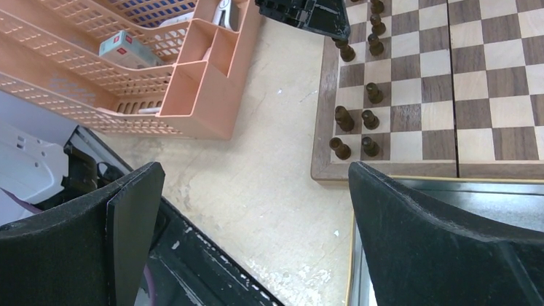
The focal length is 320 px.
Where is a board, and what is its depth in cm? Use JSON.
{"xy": [408, 71], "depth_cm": 34.4}
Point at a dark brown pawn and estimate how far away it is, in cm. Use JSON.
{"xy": [341, 149], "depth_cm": 33.1}
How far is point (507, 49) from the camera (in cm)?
30.2
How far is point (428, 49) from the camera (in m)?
0.342
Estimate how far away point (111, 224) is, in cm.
9.6
